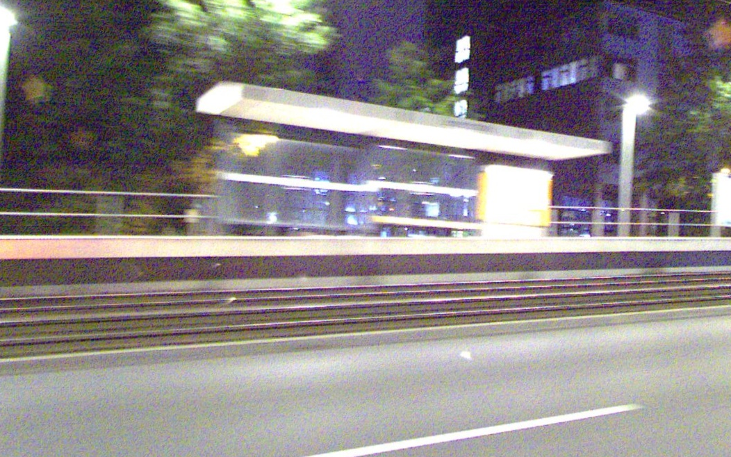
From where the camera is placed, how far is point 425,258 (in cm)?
1686

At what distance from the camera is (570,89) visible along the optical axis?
183 feet

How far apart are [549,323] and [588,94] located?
50.8m

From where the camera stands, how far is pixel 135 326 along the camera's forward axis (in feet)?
25.7

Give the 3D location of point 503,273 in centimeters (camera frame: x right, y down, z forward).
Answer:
(332, 105, 1616)

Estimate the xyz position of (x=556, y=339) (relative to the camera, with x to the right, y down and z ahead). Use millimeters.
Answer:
(2197, 1224, 7686)

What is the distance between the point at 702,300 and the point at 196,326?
298 inches

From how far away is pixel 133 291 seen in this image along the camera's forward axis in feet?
41.5

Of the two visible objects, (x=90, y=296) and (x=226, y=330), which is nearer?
(x=226, y=330)

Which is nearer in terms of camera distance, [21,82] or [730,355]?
[730,355]

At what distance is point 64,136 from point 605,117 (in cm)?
3997

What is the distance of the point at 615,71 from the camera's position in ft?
183

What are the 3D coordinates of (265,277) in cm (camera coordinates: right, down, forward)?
(-216, 102, 1517)

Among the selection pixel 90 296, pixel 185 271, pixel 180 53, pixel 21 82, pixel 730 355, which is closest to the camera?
pixel 730 355

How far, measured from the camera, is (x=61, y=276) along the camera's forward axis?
13.4m

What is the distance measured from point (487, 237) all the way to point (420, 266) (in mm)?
1779

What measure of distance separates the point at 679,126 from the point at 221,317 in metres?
35.6

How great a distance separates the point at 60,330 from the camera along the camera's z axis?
7506 mm

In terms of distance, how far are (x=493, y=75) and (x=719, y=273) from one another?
51964mm

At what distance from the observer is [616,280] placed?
51.5 ft

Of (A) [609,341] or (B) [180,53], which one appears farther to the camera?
(B) [180,53]

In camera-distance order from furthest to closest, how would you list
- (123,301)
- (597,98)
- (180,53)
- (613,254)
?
(597,98) → (180,53) → (613,254) → (123,301)

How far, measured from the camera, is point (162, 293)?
12837 millimetres
